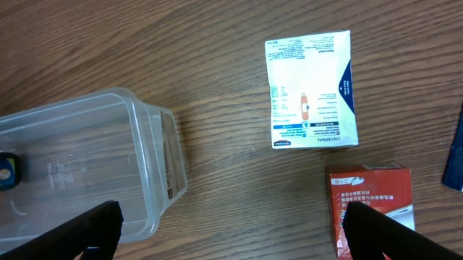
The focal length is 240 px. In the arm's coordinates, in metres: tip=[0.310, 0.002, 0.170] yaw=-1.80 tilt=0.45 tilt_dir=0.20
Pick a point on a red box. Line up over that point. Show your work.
Red box: at (372, 183)
Spot straight below the gripper: (260, 155)
Gap right in the picture ≈ 0.108 m
Gap up in the picture ≈ -0.019 m
Picture right, in the arm's axes = (cos(yaw), sin(yaw)) = (cos(-1.80), sin(-1.80)) = (-0.227, -0.974)
Picture up, in the arm's axes = (-sin(yaw), cos(yaw)) = (0.974, -0.227)
Move = gap right × picture right + gap up × picture up = 0.108 × (-0.227, -0.974) + (-0.019) × (0.974, -0.227) = (-0.043, -0.101) m
New position = tip + move = (0.310, 0.002) + (-0.043, -0.101) = (0.267, -0.099) m
Distance to move = √((-0.043)² + (-0.101)²) = 0.110 m
Lined up before the move (within 0.02 m)? 0.110 ≥ 0.02, so no
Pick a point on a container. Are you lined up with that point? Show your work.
Container: at (94, 141)
Spot straight below the gripper: (260, 155)
Gap right in the picture ≈ -0.229 m
Gap up in the picture ≈ 0.010 m
Picture right, in the arm's axes = (cos(yaw), sin(yaw)) = (cos(-1.80), sin(-1.80)) = (-0.227, -0.974)
Picture up, in the arm's axes = (-sin(yaw), cos(yaw)) = (0.974, -0.227)
Move = gap right × picture right + gap up × picture up = -0.229 × (-0.227, -0.974) + 0.010 × (0.974, -0.227) = (0.062, 0.221) m
New position = tip + move = (0.310, 0.002) + (0.062, 0.221) = (0.372, 0.223) m
Distance to move = √(0.062² + 0.221²) = 0.230 m
Lined up (within 0.02 m)? 0.230 ≥ 0.02, so no
